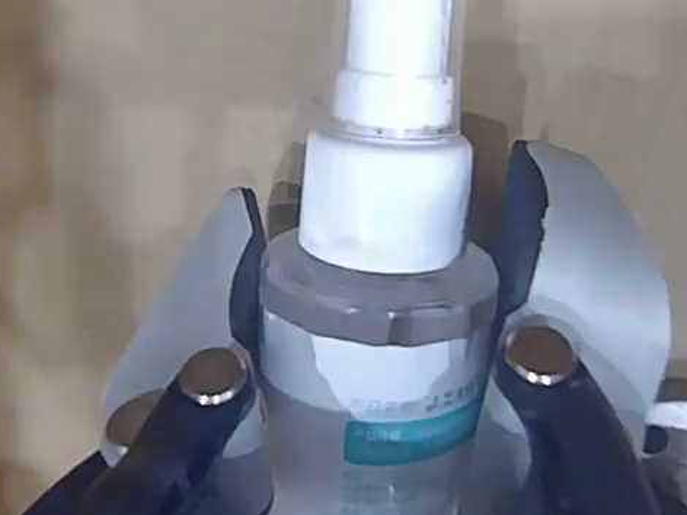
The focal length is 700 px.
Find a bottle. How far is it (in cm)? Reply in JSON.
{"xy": [380, 298], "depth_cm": 9.6}
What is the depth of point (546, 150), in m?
0.114
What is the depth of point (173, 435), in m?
0.081
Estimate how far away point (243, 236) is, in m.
0.113
